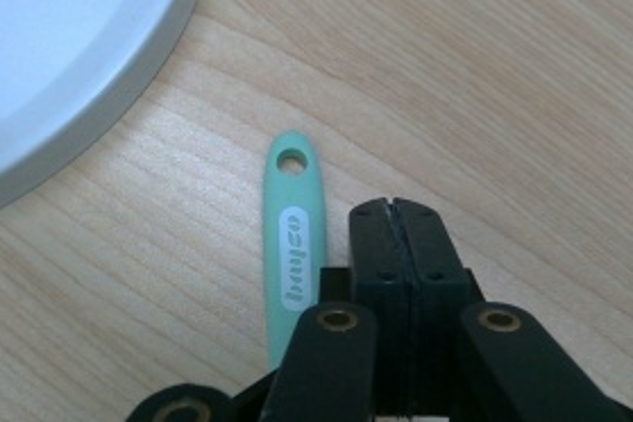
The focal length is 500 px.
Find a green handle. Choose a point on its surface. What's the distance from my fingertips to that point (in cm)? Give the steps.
Where the fingertips would meet: at (387, 237), depth ≈ 11.2 cm
Green handle: at (293, 243), depth ≈ 11.8 cm
Ahead = object depth - fingertip depth = 11.8 - 11.2 = 0.6 cm
Right of the fingertips ≈ -2.2 cm
Down from the fingertips ≈ 0.2 cm
Total distance = √(ahead² + right² + down²) = √(0.6² + (-2.2)² + 0.2²) = 2.3 cm
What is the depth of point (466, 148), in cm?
13.7
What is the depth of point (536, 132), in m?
0.140
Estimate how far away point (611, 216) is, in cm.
13.5
